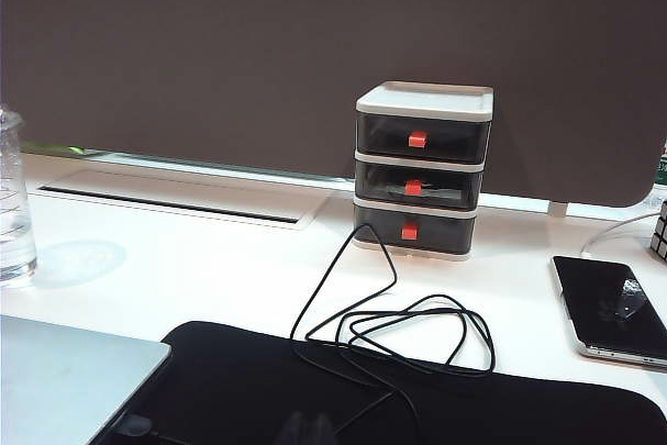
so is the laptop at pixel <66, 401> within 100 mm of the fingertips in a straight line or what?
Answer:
Nope
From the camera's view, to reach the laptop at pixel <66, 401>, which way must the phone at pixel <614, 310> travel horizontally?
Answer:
Left
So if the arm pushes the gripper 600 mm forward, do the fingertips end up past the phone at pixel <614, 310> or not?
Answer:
Yep
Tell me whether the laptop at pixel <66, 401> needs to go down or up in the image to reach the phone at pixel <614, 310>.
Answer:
Up
